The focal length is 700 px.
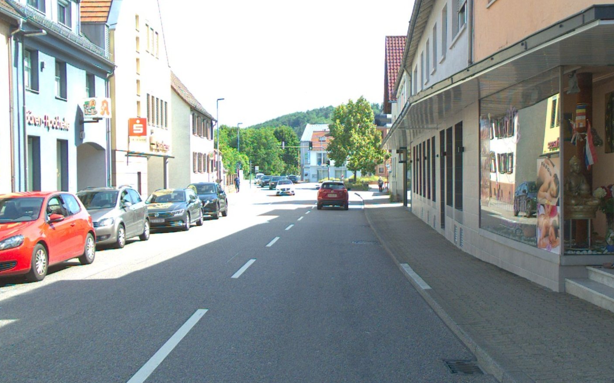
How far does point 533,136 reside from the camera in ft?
40.6

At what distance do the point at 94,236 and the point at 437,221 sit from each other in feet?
33.9

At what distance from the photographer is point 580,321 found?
7.16 meters

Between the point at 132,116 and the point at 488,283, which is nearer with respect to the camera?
the point at 488,283

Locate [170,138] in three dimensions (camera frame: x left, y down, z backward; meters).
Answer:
(8.01, -2.98, -41.73)

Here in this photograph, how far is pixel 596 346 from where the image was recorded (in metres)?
6.09

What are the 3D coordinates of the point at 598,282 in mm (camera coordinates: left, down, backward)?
(-3592, 1071, -8519)

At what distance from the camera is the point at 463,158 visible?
54.1 ft

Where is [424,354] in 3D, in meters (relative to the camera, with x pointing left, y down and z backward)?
(-1.11, 1.46, -6.58)

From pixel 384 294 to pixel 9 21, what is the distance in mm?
15172

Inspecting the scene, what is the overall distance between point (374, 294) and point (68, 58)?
18766 mm

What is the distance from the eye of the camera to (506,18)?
1153 cm

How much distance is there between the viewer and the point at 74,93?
85.1 ft

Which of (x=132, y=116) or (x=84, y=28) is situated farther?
(x=132, y=116)

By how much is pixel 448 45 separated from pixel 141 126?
1858 centimetres

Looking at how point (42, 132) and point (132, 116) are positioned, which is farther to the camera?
point (132, 116)

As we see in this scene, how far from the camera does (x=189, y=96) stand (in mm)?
57994

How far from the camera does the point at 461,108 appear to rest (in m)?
14.8

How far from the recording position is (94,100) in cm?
2673

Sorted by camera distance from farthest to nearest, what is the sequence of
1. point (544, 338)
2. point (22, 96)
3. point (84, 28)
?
point (84, 28), point (22, 96), point (544, 338)

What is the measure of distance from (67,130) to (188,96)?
31875 millimetres

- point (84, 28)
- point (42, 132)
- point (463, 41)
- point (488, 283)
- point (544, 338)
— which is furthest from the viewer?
point (84, 28)

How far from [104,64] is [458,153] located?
1717cm
